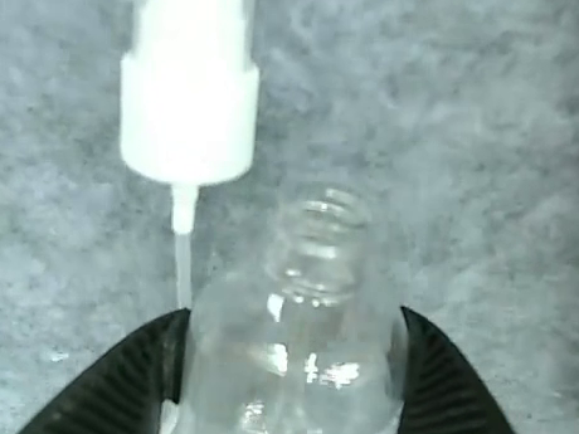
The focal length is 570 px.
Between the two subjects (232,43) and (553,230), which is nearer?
(232,43)

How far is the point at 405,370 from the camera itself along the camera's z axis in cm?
10.9

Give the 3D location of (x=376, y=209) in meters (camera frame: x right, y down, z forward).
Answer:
(0.018, -0.002, 0.116)

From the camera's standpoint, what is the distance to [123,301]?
0.441 ft

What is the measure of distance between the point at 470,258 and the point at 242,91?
65 mm

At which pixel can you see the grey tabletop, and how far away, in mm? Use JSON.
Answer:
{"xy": [475, 71], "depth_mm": 101}

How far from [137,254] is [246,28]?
0.060 meters

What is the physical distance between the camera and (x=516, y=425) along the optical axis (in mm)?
154

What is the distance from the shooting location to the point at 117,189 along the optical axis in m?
0.116

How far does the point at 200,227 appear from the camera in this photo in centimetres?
12.1

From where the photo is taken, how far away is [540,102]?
10.4cm

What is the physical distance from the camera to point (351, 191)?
4.48 inches

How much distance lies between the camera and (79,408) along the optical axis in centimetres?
8.8

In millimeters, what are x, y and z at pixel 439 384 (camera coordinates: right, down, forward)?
(26, 30, 102)

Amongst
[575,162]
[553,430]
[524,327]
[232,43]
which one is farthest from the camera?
[553,430]

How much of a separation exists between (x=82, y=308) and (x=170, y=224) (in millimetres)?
36

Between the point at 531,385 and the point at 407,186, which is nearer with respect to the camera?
the point at 407,186

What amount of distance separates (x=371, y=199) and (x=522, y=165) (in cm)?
2.9
